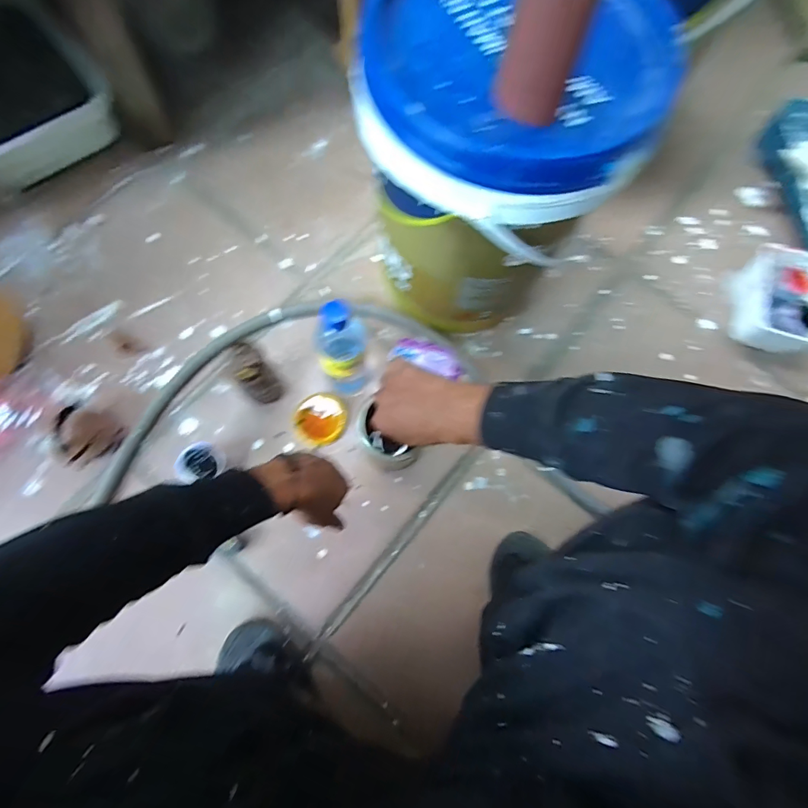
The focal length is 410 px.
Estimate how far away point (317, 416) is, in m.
0.65
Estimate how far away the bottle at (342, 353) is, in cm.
58.8
